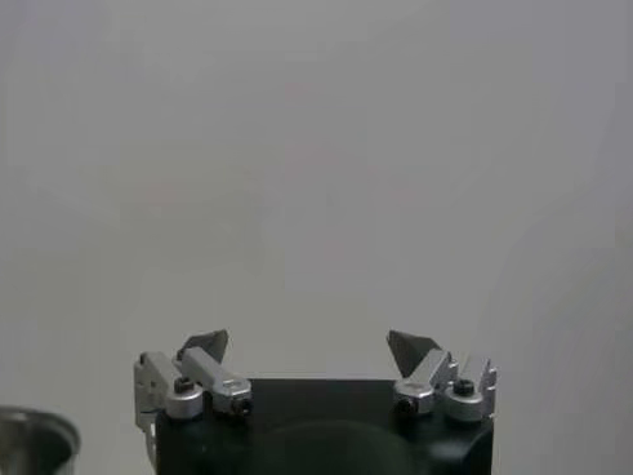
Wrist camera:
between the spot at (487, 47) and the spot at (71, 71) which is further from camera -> The spot at (71, 71)
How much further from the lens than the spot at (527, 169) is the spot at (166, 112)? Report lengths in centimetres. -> Around 11cm
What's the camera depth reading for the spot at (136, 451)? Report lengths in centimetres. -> Around 55cm
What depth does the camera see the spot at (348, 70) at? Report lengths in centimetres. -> Around 56cm
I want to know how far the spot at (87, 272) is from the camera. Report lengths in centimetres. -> Around 59cm
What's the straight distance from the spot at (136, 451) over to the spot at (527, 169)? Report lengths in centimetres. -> Around 61cm
